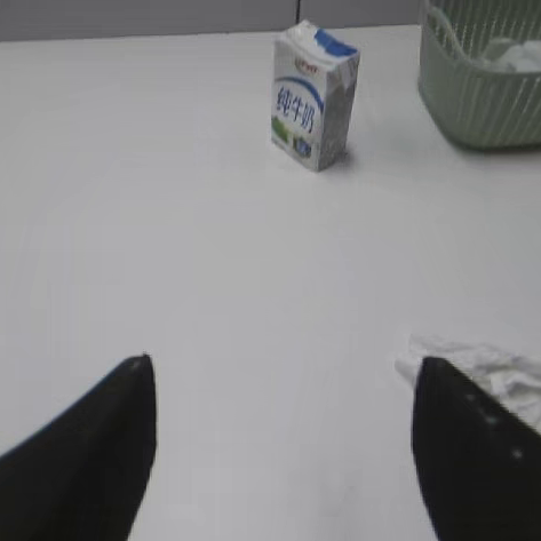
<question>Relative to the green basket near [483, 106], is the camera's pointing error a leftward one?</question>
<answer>Yes</answer>
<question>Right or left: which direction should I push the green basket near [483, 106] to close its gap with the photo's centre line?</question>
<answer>Left</answer>
